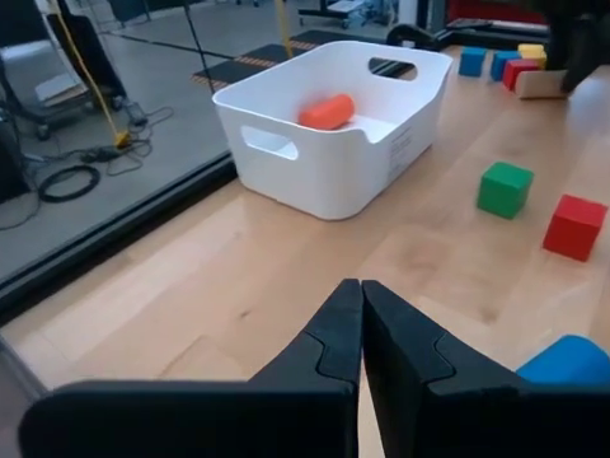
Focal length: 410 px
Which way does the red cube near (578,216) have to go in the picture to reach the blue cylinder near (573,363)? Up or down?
Down.
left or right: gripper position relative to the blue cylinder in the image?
Left.
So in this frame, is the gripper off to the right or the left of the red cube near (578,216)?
Left.
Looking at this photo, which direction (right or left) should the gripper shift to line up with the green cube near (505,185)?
Right.
